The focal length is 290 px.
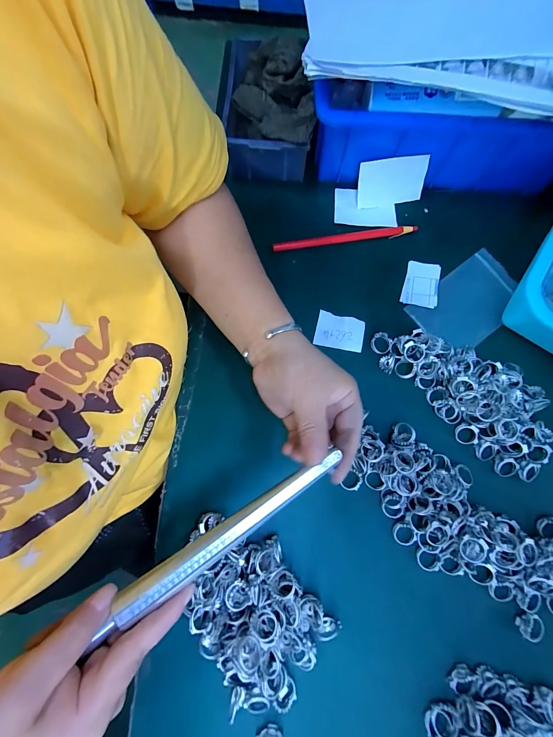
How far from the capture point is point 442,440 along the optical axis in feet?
0.99

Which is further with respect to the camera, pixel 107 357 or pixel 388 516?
pixel 388 516

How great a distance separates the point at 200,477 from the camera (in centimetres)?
28.6

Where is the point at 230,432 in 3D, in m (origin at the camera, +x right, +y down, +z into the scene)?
(-0.048, 0.066, 0.300)

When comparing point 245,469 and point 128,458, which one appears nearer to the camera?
point 128,458

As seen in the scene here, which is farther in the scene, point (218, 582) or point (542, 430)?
point (542, 430)

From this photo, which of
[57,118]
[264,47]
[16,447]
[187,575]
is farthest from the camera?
[264,47]

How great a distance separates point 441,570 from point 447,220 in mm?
375

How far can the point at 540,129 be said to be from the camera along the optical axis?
0.27 meters

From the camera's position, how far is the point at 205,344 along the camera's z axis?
1.043ft

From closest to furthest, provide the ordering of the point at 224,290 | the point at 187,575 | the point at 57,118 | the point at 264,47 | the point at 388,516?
1. the point at 57,118
2. the point at 187,575
3. the point at 224,290
4. the point at 388,516
5. the point at 264,47

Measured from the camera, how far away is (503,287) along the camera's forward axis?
326mm

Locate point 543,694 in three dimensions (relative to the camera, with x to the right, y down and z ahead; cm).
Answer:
(23.2, 28.3, 25.4)

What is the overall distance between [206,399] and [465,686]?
35.2 cm

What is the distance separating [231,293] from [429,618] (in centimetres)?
35.4

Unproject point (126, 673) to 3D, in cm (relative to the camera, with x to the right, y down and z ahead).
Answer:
(-9.0, 18.2, 17.3)

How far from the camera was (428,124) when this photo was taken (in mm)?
279

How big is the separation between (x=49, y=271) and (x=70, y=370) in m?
0.05

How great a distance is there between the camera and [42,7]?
9.3 cm

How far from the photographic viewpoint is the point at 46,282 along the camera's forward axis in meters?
0.12

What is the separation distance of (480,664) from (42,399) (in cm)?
41.3

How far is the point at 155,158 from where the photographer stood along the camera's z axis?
0.17 m
